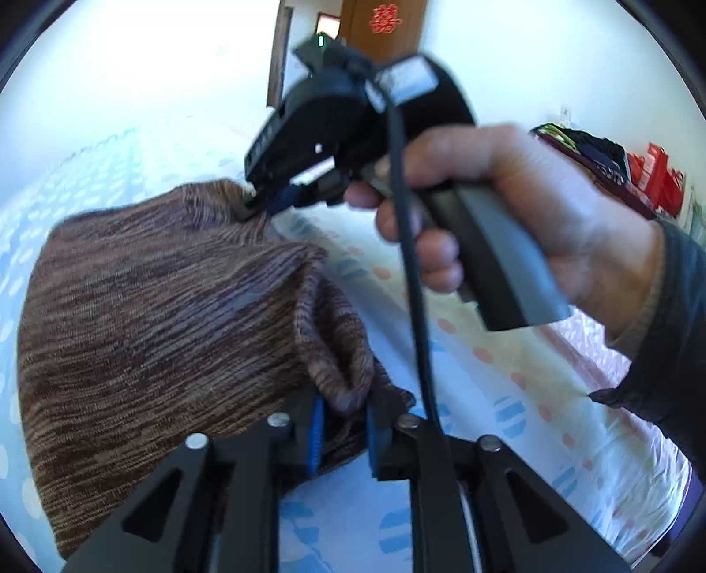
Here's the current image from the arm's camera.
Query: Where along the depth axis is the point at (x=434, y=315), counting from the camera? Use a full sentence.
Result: The depth of the point at (x=434, y=315) is 190 millimeters.
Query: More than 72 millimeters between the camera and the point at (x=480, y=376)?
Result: Yes
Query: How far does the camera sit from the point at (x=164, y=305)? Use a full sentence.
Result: The point at (x=164, y=305) lies at roughly 122 millimeters from the camera.
